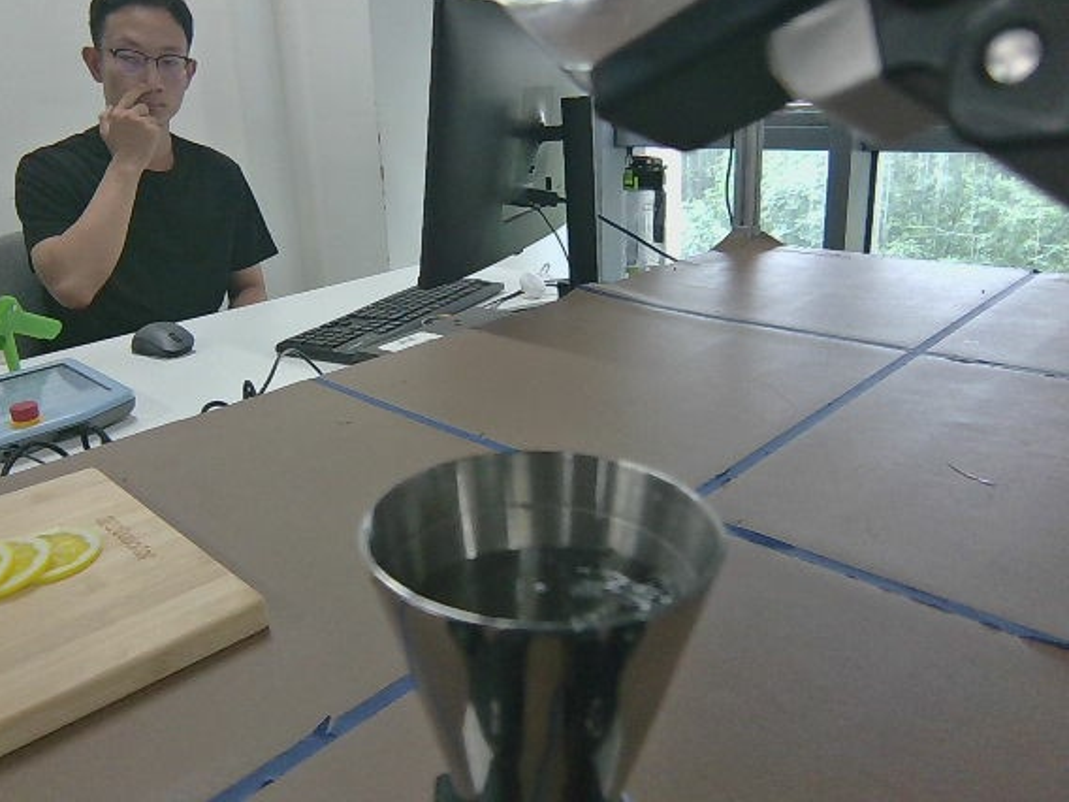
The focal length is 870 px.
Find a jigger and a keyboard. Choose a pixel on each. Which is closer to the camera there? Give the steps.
Jigger: at (544, 577), depth ≈ 15.2 cm
Keyboard: at (343, 336), depth ≈ 125.5 cm
Depths: 15.2 < 125.5
Closer: jigger
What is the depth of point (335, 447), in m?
0.670
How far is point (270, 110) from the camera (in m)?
2.618
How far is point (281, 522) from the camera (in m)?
0.558
